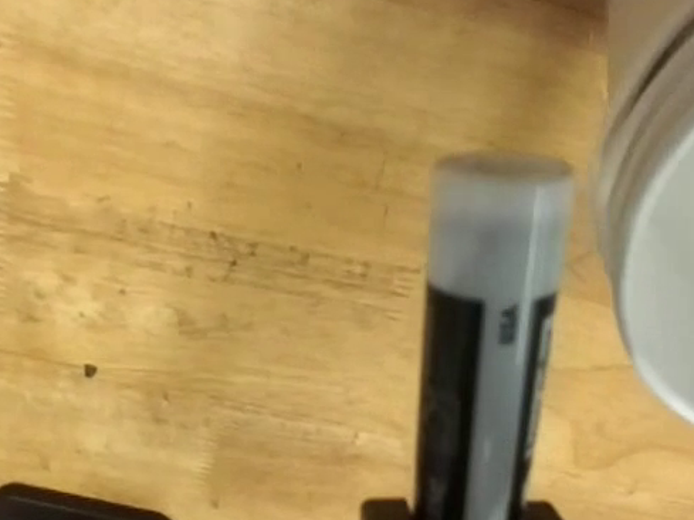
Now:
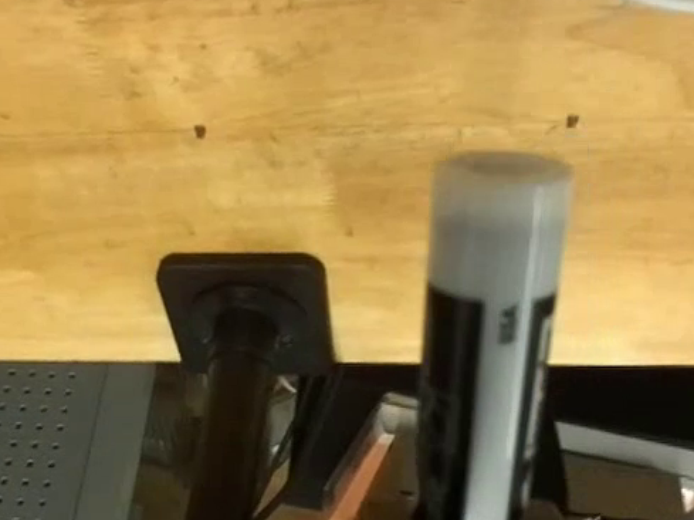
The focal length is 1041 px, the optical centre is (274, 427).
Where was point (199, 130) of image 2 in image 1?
[89, 369]
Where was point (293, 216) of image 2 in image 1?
[160, 475]
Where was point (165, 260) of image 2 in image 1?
[5, 488]
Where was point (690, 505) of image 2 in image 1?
out of view
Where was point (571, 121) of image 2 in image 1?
hidden
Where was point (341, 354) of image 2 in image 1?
out of view
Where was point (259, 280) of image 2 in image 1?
out of view
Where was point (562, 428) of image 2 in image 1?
out of view
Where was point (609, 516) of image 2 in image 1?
out of view
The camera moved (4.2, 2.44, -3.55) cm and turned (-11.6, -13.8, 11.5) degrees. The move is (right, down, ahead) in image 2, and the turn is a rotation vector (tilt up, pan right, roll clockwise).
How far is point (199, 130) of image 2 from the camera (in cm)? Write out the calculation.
Same point in image 1: (89, 369)
Lens distortion: small
Corrected for the turn = (89, 369) rotated by (11.6, 13.8, -11.5) degrees = (310, 169)
Parallax in x = 310 - 199 = 111 px
Pixels from centre = 310 - 274 = 36 px
Depth = (focal length * move right - pixels from centre * move ahead) / parallax = (1041 * 4.2 - 36 * (-3.55)) / 111 = (4372.2 - (-127.8)) / 111 = 4500 / 111 = 40.5 cm
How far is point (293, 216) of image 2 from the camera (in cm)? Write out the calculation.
Same point in image 1: (160, 475)
Lens distortion: small
Corrected for the turn = (160, 475) rotated by (11.6, 13.8, -11.5) degrees = (402, 260)
Parallax in x = 402 - 293 = 109 px
Pixels from centre = 402 - 274 = 128 px
Depth = (focal length * move right - pixels from centre * move ahead) / parallax = (1041 * 4.2 - 128 * (-3.55)) / 109 = (4372.2 - (-454.4)) / 109 = 4826.6 / 109 = 44.3 cm
